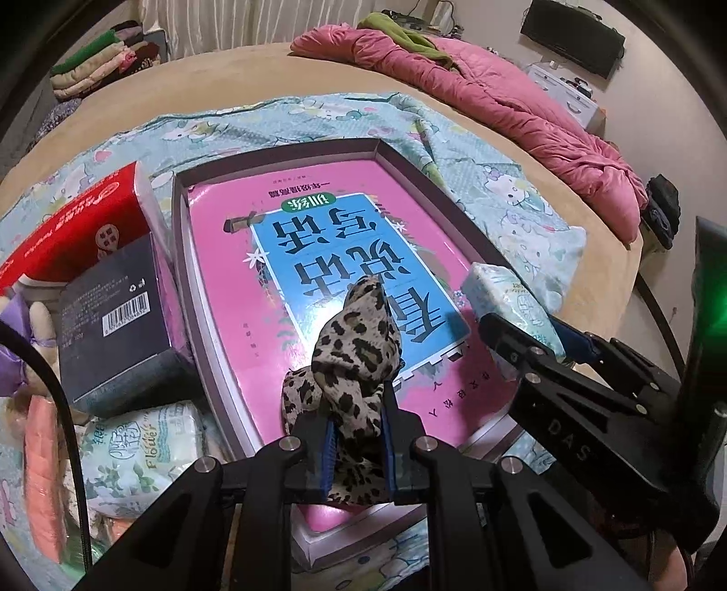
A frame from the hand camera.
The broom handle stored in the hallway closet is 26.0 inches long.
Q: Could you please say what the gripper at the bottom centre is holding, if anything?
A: A leopard-print cloth
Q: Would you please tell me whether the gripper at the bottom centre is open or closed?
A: Mostly closed
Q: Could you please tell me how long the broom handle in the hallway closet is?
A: 26.0 inches
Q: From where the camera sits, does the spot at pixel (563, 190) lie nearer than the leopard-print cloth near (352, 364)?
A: Nope.
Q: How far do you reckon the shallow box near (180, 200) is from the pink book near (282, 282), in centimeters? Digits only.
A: 12.7
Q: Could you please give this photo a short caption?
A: Two grippers working over a pink book
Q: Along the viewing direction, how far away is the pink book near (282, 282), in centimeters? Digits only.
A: 18.8
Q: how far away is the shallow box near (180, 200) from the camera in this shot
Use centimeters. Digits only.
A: 18.8
